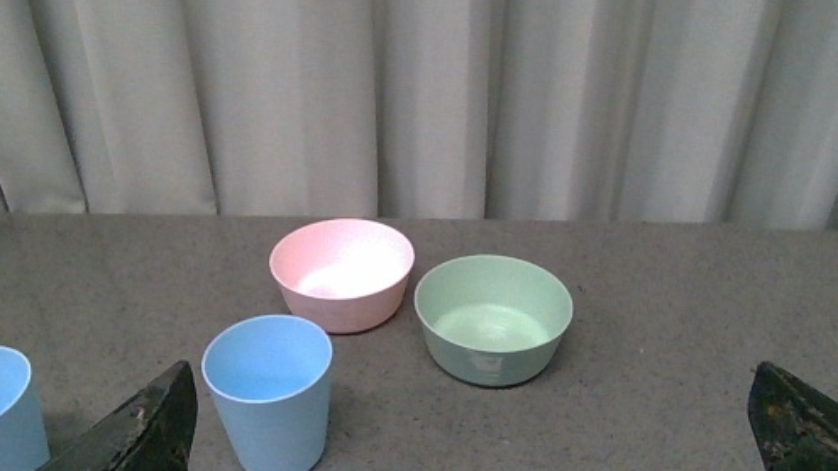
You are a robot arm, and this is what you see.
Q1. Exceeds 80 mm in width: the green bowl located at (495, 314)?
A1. Yes.

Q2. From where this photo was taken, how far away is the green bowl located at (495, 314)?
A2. Roughly 554 mm.

